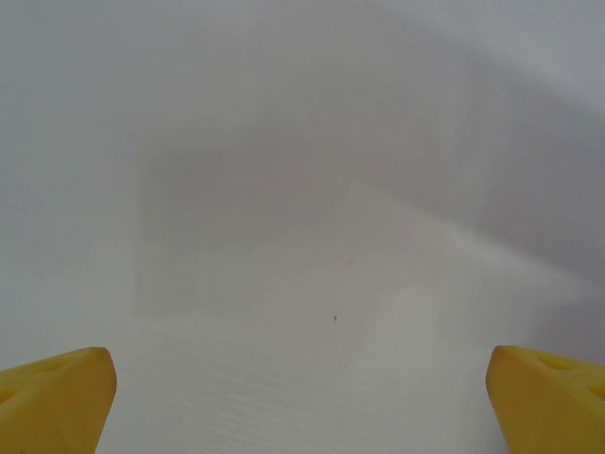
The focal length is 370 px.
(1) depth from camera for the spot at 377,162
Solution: 211 millimetres
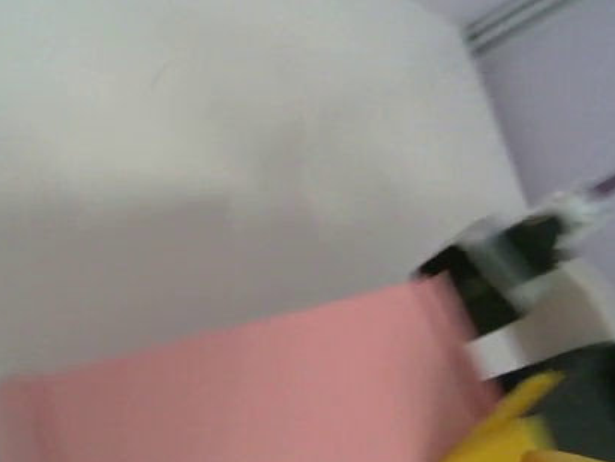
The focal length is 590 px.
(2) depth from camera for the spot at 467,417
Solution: 196 millimetres
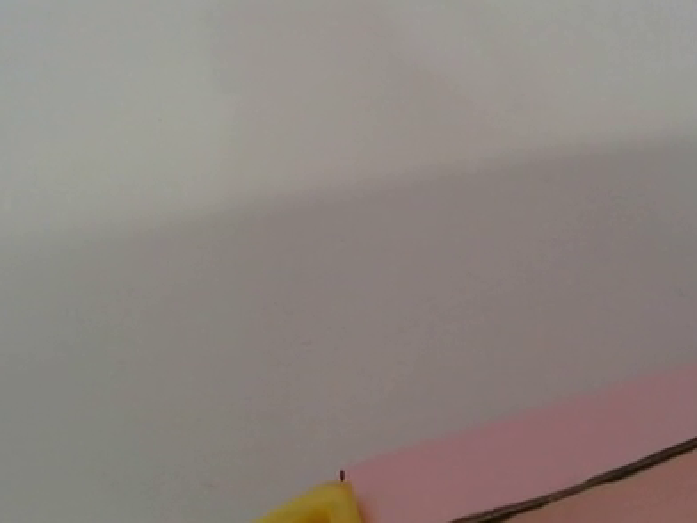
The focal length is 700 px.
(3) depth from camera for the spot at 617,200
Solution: 240 millimetres
